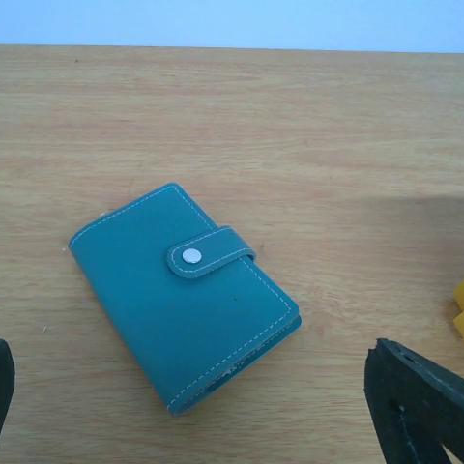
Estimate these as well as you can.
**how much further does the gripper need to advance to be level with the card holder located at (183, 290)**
7.7 centimetres

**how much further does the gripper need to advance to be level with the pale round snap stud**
9.0 centimetres

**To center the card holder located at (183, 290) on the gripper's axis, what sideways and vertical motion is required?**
Left 0.4 centimetres; down 3.2 centimetres

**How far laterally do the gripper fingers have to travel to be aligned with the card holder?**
Left 0.4 centimetres

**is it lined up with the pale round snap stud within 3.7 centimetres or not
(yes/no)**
Yes

